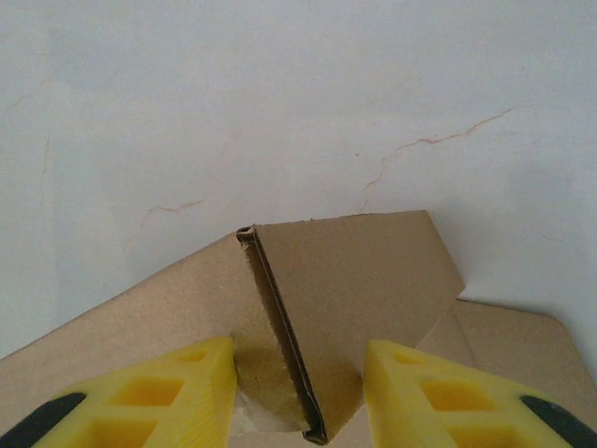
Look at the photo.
[request] What's the depth to the paper box @ (x=308, y=308)?
Options: 9.6 cm | 2.2 cm | 4.6 cm | 1.0 cm
[reply] 9.6 cm
[request] For this image, determine the depth of the point at (x=283, y=195).
Options: 42.7 cm | 26.7 cm | 16.7 cm | 68.3 cm
[reply] 26.7 cm
[request] Measure the straight-line distance from the point at (x=62, y=334) to the paper box @ (x=308, y=308).
Options: 10.8 cm | 7.2 cm
[reply] 10.8 cm
[request] Depth ordering question: the point at (x=219, y=73) in front of the point at (x=62, y=334) relative to the camera?
Options: Yes | No
[reply] No
[request] Measure the point at (x=210, y=383) to the point at (x=283, y=195), straight line.
Options: 10.0 cm | 4.9 cm | 2.4 cm | 20.4 cm
[reply] 20.4 cm
[request] Does the camera see the point at (x=175, y=202) from a shorter distance than the point at (x=210, y=383)?
Options: Yes | No
[reply] No
